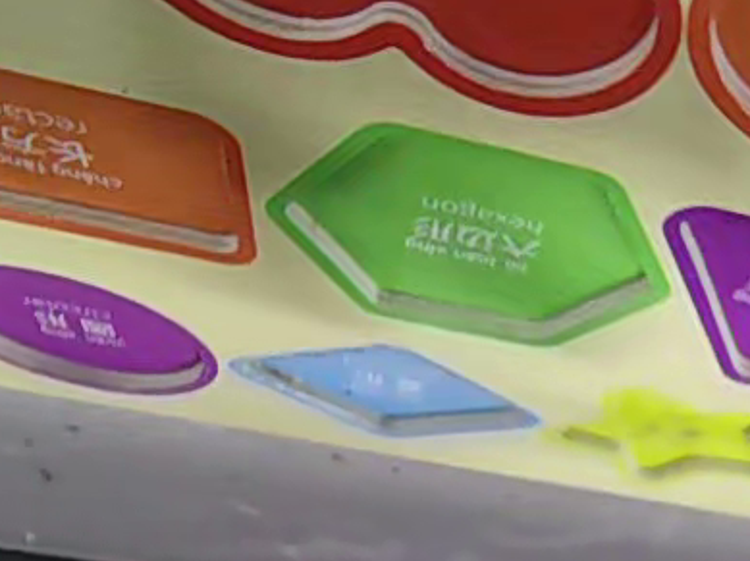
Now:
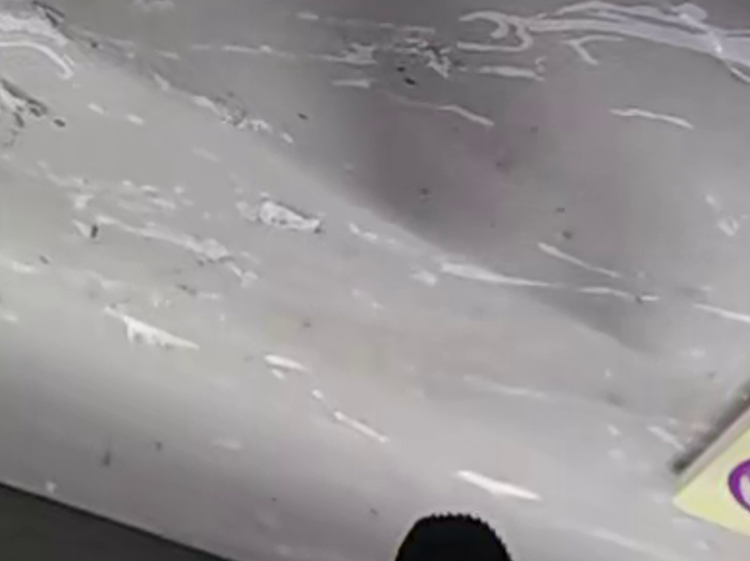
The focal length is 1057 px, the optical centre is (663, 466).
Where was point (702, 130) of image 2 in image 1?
out of view
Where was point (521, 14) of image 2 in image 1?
out of view
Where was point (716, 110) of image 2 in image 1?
out of view
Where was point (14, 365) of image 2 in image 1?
out of view
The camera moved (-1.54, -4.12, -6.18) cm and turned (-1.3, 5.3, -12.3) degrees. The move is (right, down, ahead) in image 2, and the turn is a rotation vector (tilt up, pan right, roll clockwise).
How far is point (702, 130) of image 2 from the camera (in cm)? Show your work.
Same point in image 1: out of view, so can't triangulate
Depth by eye ≈ 11.7 cm
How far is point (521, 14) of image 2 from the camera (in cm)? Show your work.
Same point in image 1: out of view, so can't triangulate
Depth by eye ≈ 10.7 cm
